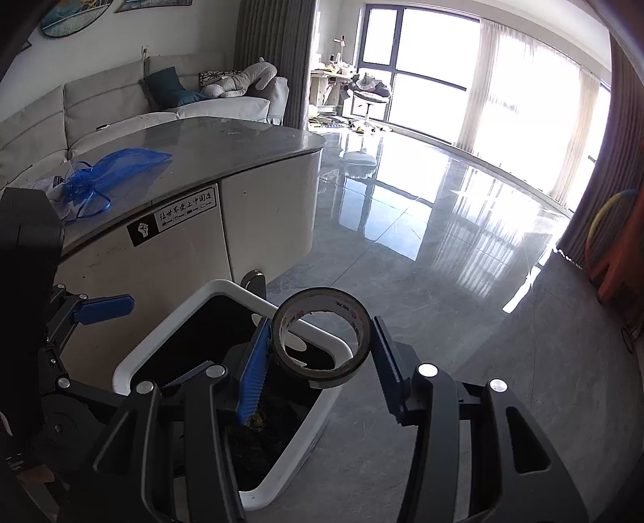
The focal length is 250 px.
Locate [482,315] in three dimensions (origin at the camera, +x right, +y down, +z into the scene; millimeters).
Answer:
(533, 170, 684)

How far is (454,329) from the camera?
2.088 feet

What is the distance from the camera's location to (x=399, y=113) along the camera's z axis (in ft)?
10.458

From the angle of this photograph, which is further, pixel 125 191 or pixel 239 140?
pixel 239 140

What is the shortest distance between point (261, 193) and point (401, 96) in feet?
12.664

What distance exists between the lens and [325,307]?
0.437ft

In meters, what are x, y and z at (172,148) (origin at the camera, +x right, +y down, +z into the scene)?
(-0.272, -0.210, 0.353)

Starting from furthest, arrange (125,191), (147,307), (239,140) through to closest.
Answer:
(239,140)
(147,307)
(125,191)

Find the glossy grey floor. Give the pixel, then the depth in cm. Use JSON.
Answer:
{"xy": [443, 250], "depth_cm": 95.7}

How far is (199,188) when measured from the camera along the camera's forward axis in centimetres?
25.1

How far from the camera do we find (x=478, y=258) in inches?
37.40

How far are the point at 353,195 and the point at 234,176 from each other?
1.043 m

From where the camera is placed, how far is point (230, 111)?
1.425 m

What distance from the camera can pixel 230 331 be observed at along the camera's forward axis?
341mm

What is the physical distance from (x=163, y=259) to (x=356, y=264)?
64.7cm

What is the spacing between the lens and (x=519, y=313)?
701mm

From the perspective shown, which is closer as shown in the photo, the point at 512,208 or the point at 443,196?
the point at 443,196

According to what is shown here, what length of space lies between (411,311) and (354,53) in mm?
4072

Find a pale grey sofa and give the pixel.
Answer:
[121, 109]
